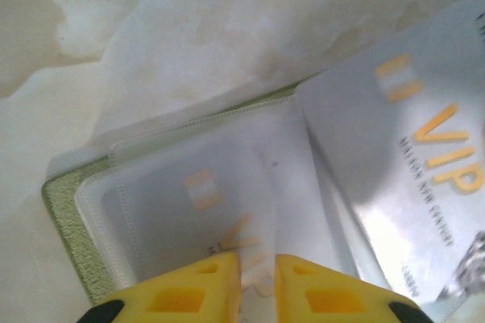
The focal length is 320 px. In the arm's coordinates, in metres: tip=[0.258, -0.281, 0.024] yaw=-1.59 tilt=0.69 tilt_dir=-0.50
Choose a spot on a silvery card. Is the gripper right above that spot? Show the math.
Silvery card: pixel (419, 119)
Spot straight below the gripper: (255, 269)
Error right in the picture ≈ 0.044 m
Error up in the picture ≈ 0.044 m
Picture right, in the arm's axes = (cos(yaw), sin(yaw)) = (cos(-1.59), sin(-1.59)) = (-0.019, -1.000)
Picture up, in the arm's axes = (-sin(yaw), cos(yaw)) = (1.000, -0.019)
Move = error right * picture right + error up * picture up = 0.044 * (-0.019, -1.000) + 0.044 * (1.000, -0.019) = (0.043, -0.045) m
Target = tip + move = (0.258, -0.281) + (0.043, -0.045) = (0.301, -0.326) m
Length of the move = sqrt(0.043^2 + (-0.045)^2) = 0.062 m
Lined up (within 0.02 m)? 0.062 >= 0.02, so no
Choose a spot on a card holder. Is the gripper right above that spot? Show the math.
Card holder: pixel (60, 200)
Spot straight below the gripper: (255, 269)
Error right in the picture ≈ -0.054 m
Error up in the picture ≈ 0.019 m
Picture right, in the arm's axes = (cos(yaw), sin(yaw)) = (cos(-1.59), sin(-1.59)) = (-0.019, -1.000)
Picture up, in the arm's axes = (-sin(yaw), cos(yaw)) = (1.000, -0.019)
Move = error right * picture right + error up * picture up = -0.054 * (-0.019, -1.000) + 0.019 * (1.000, -0.019) = (0.020, 0.054) m
Target = tip + move = (0.258, -0.281) + (0.020, 0.054) = (0.278, -0.227) m
Length of the move = sqrt(0.020^2 + 0.054^2) = 0.058 m
Lined up (within 0.02 m)? 0.058 >= 0.02, so no
